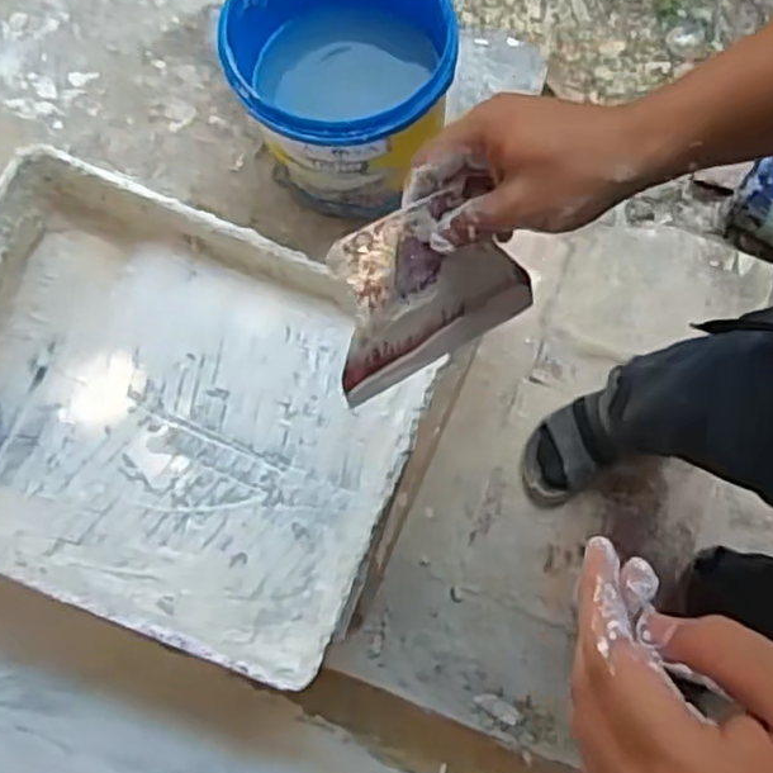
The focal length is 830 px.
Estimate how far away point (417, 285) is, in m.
0.431
